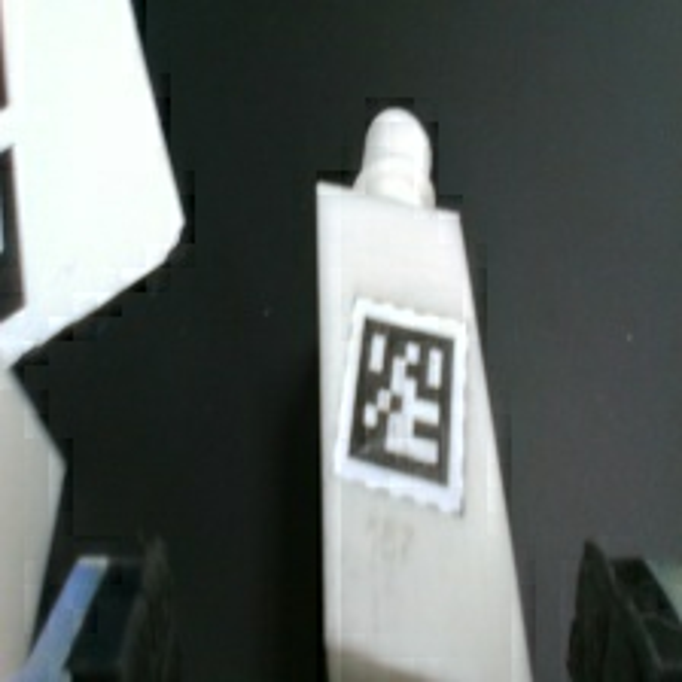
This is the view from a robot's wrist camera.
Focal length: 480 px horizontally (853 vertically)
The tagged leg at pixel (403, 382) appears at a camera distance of 0.10 m.
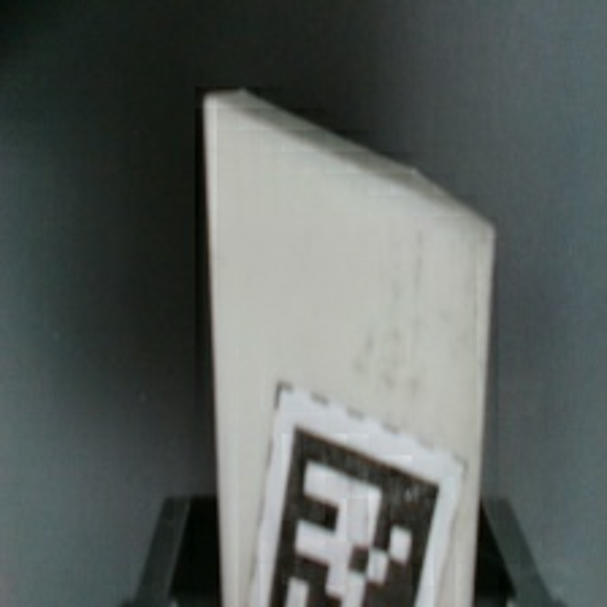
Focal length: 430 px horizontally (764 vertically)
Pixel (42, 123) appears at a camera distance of 0.08 m.
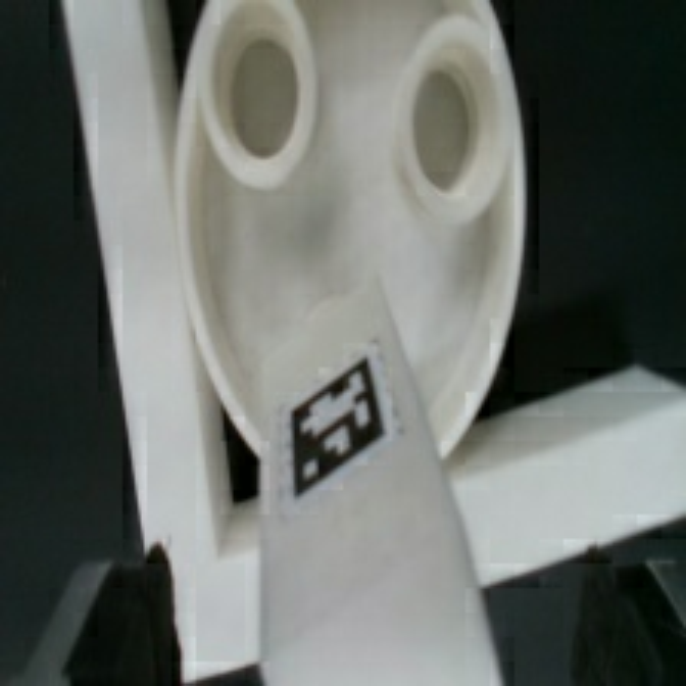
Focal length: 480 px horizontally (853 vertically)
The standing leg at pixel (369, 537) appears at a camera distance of 0.08 m.
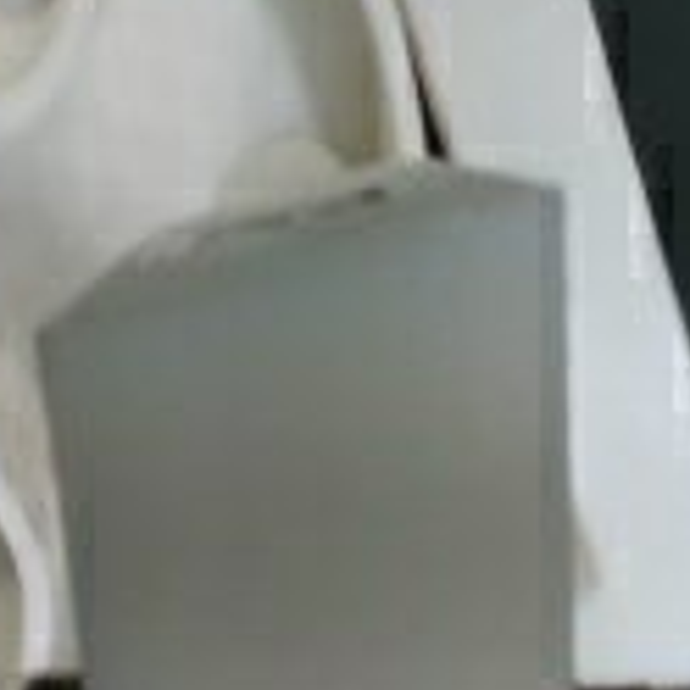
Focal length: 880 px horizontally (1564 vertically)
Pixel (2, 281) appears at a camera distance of 0.14 m.
